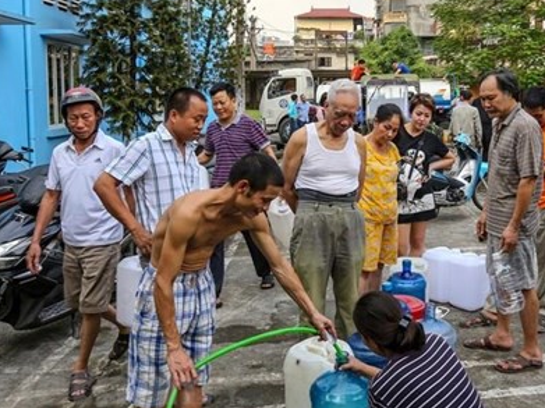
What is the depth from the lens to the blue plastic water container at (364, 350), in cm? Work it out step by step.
Edges: (349, 336), (381, 368)
Real size across the line of sight ≈ 21.6 cm
Apparent size = √((381 - 349)² + (368 - 336)²) = 45 px
Focal length ≈ 660 px
Distance = focal length · real size / apparent size = 660 · 21.6 / 45 = 316.8 cm
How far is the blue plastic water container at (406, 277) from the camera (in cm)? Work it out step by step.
Edges: (406, 258), (406, 295)
Real size across the line of sight ≈ 23.1 cm
Apparent size = 295 - 258 = 37 px
Distance = focal length · real size / apparent size = 660 · 23.1 / 37 = 412.1 cm
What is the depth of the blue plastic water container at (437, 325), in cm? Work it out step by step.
Edges: (425, 312), (455, 346)
Real size across the line of sight ≈ 24.5 cm
Apparent size = √((455 - 425)² + (346 - 312)²) = 45 px
Distance = focal length · real size / apparent size = 660 · 24.5 / 45 = 359.3 cm
